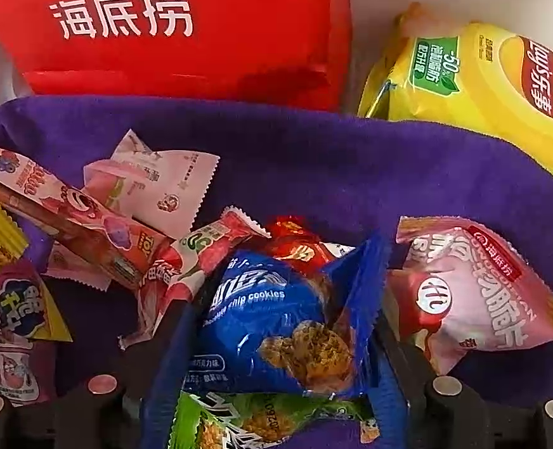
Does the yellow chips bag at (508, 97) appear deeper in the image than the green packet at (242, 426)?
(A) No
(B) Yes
B
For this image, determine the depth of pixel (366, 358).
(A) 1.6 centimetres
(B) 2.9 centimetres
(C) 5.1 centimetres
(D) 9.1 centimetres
D
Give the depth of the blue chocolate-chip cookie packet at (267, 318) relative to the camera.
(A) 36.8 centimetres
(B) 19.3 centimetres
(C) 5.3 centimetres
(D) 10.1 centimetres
D
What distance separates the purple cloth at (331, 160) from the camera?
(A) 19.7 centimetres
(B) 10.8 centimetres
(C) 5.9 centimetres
A
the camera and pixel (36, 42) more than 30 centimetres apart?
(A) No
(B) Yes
A
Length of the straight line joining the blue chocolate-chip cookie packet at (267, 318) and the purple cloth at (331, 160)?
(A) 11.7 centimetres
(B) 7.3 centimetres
A
